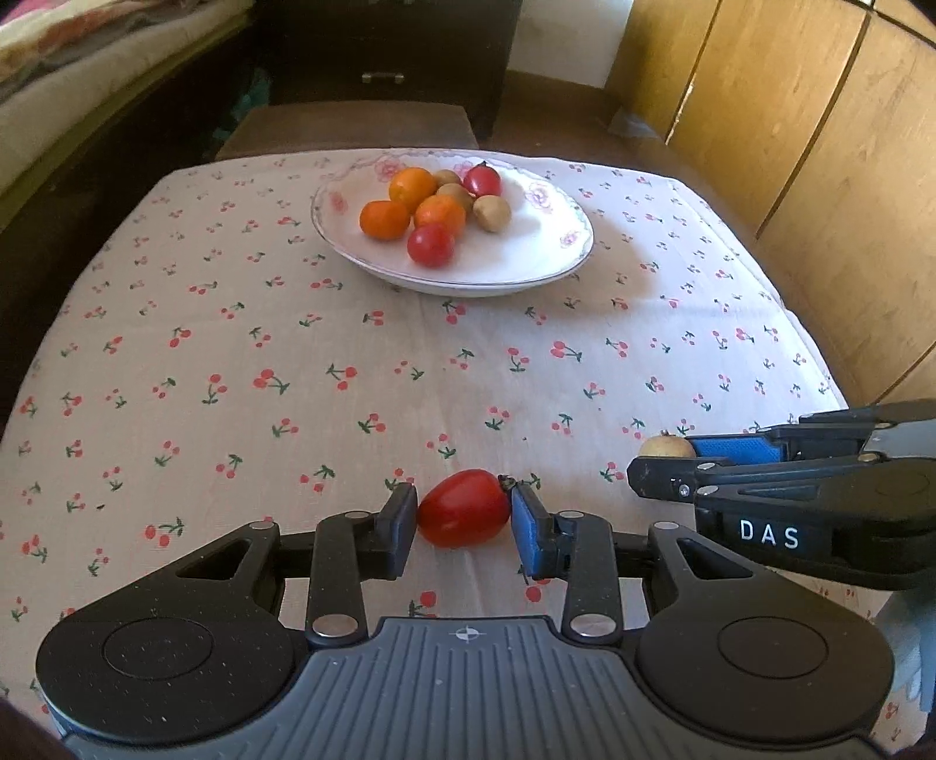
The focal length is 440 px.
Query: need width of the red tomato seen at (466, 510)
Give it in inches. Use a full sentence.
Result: The real-world width of the red tomato seen at (466, 510) is close to 1.3 in.
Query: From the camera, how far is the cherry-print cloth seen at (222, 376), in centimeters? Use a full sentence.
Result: Looking through the camera, the cherry-print cloth seen at (222, 376) is about 20.1 cm away.
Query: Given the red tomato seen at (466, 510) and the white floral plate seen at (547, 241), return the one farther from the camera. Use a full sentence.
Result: Of the red tomato seen at (466, 510) and the white floral plate seen at (547, 241), the one with the larger depth is the white floral plate.
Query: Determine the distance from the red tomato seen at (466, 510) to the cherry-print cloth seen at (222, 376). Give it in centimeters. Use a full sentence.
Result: The estimated distance from the cherry-print cloth seen at (222, 376) to the red tomato seen at (466, 510) is 14.6 cm.
